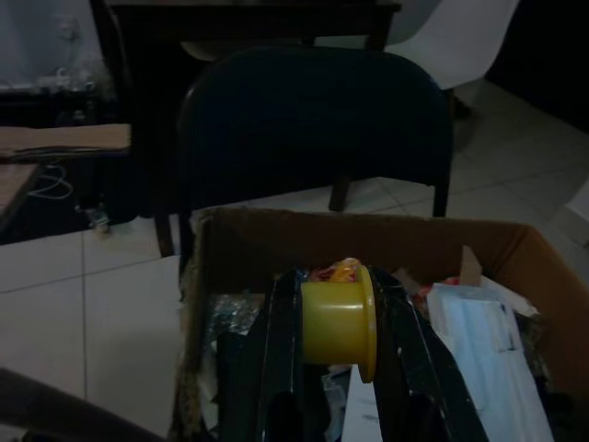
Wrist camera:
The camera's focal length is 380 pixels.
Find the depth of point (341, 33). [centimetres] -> 92.1 cm.
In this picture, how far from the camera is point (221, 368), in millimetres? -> 360 mm.
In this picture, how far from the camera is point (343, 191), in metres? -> 1.293 m.
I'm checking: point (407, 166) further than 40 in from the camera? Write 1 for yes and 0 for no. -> 0
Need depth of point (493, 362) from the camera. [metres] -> 0.408 m.
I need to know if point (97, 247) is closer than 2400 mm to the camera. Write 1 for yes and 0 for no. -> 1
